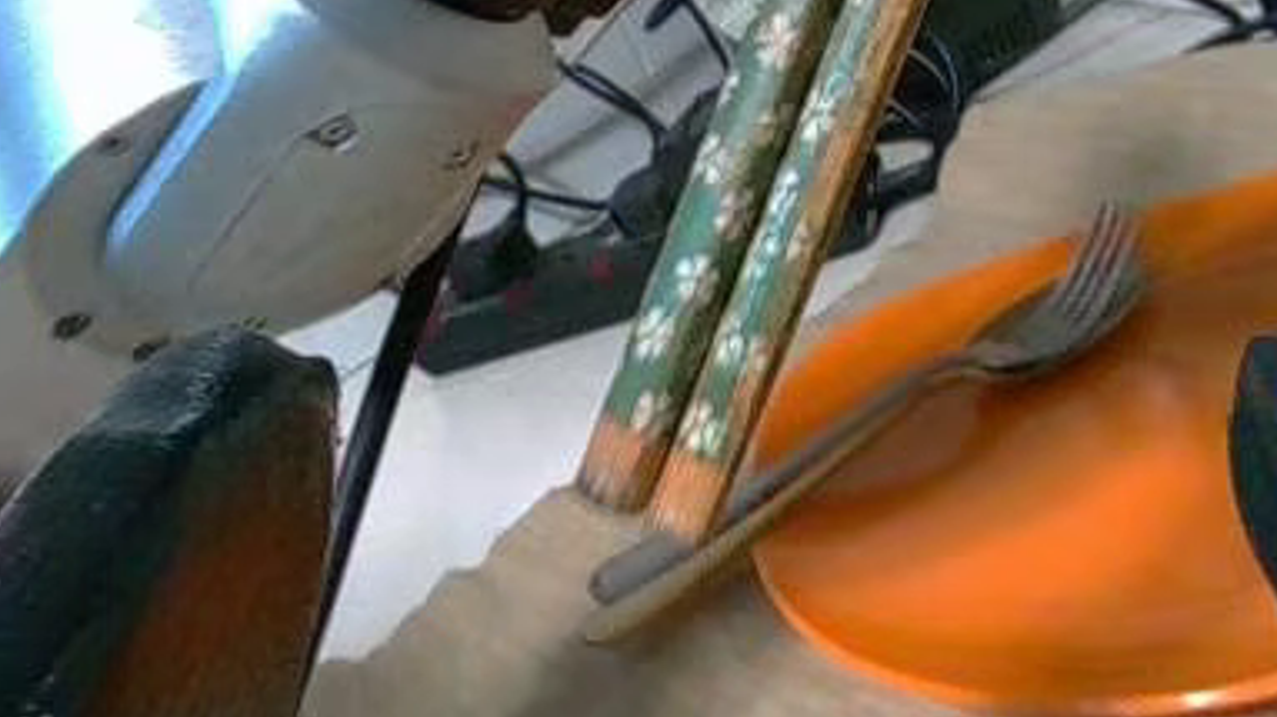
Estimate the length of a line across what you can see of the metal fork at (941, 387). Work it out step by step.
True size ~ 19.5 cm
Edge pixels: (589, 640), (1140, 246)
Size in pixels = sqrt((1140 - 589)**2 + (640 - 246)**2) = 677 px
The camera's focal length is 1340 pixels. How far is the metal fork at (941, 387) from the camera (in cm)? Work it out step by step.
Depth = focal length * true size / size in pixels = 1340 * 19.5 / 677 = 38.6 cm
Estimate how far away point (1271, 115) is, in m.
0.447
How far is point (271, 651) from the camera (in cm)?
8.5
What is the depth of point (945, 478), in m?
0.345
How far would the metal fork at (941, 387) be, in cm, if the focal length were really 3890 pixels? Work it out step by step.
Depth = focal length * true size / size in pixels = 3890 * 19.5 / 677 = 112.0 cm
